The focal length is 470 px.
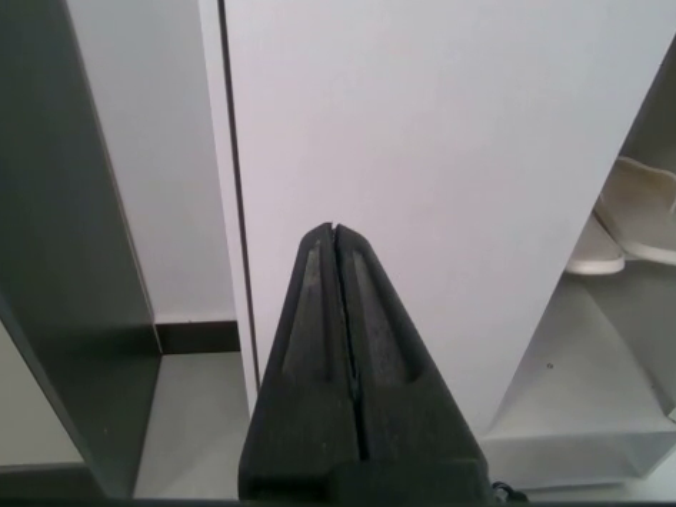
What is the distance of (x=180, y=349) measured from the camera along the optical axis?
2.341 ft

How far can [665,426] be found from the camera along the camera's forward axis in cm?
52.8

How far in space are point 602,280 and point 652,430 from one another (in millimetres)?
198

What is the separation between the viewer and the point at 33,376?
35.8cm

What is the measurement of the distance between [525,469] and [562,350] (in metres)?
0.150

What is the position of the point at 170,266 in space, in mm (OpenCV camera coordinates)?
(-230, 18, 624)

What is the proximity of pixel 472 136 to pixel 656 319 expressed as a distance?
42.4 centimetres

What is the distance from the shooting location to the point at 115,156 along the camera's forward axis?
1.707ft

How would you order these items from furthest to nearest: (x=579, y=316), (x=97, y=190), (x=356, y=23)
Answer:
(x=579, y=316)
(x=97, y=190)
(x=356, y=23)

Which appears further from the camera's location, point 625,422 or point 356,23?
point 625,422

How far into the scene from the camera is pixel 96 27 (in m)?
0.438

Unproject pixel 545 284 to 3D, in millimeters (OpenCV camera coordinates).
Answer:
(152, 23, 359)

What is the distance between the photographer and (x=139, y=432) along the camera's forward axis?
58.7 cm

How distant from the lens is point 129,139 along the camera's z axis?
51.1 centimetres

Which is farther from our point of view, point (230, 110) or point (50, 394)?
point (50, 394)

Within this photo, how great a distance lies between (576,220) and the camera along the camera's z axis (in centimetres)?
32.4

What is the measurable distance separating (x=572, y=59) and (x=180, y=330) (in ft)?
2.000
